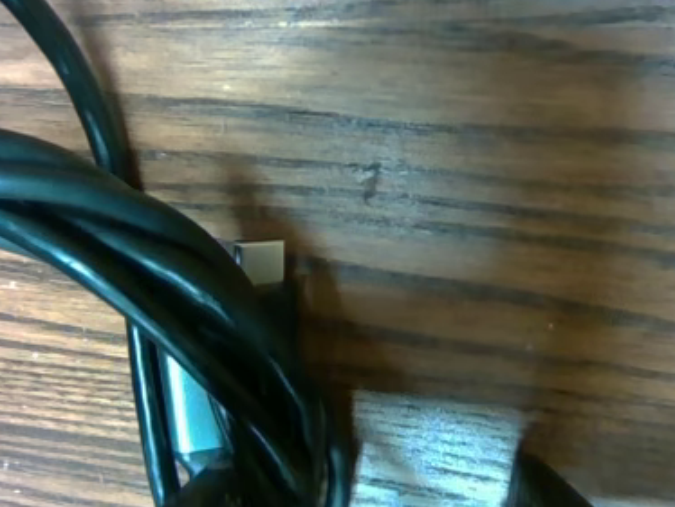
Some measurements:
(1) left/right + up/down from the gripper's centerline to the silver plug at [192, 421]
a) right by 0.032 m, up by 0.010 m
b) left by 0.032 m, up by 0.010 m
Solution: b) left by 0.032 m, up by 0.010 m
